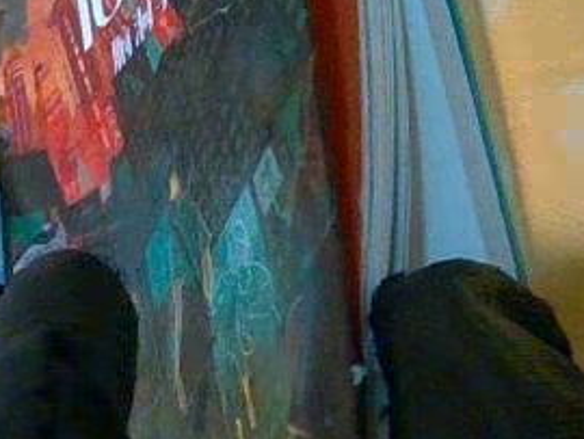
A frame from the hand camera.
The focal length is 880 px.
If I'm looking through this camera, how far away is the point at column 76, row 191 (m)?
around 0.204m
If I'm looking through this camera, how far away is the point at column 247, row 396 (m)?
around 0.140m
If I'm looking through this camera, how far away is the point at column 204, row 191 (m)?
around 0.155m
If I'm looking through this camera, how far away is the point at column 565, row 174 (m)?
around 0.116m
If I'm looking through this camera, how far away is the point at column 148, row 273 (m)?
around 0.172m
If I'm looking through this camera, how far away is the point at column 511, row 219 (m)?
around 0.122m
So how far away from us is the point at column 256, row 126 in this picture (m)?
around 0.141m
